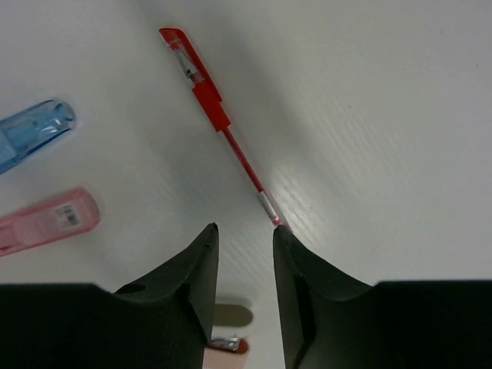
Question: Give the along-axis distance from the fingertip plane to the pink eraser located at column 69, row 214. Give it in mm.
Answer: Something like 30mm.

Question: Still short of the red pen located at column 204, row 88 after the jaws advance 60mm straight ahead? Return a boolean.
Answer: true

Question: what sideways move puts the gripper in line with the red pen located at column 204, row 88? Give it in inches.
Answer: For the red pen located at column 204, row 88: 1.0in left.

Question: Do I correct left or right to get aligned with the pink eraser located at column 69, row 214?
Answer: Left, I think.

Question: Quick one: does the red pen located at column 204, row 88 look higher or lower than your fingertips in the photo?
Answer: In the photo, the red pen located at column 204, row 88 appears higher than the fingertips.

